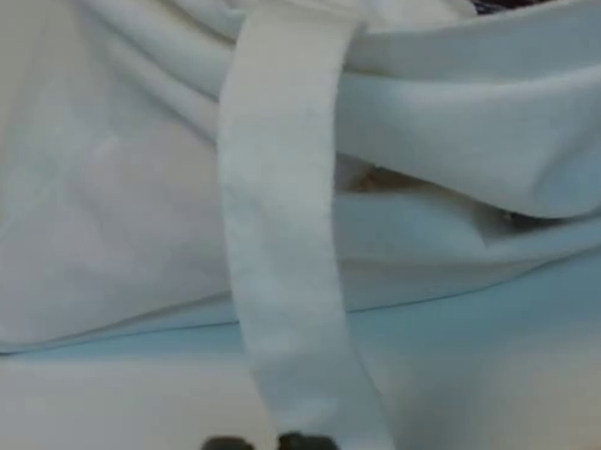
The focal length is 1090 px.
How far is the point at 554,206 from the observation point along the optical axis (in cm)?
27.8

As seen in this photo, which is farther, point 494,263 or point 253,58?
point 494,263

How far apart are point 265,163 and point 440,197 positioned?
0.09 m

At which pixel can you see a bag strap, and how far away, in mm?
(288, 257), 220 mm

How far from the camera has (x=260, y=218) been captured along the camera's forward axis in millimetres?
219

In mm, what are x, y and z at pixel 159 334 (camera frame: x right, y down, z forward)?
(-44, 34, 339)

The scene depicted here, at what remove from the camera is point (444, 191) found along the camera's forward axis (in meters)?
0.29

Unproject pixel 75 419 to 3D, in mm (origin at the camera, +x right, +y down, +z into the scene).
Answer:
(-65, 57, 315)

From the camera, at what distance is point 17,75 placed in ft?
1.50

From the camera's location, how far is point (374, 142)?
25.2cm

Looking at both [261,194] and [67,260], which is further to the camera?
[67,260]

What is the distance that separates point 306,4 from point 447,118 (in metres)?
0.04

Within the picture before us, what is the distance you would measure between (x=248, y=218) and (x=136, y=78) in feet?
0.25

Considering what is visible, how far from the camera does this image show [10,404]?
0.32 meters

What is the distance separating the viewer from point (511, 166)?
0.26 meters

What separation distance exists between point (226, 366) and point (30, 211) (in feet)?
0.24

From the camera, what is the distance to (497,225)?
1.011 feet
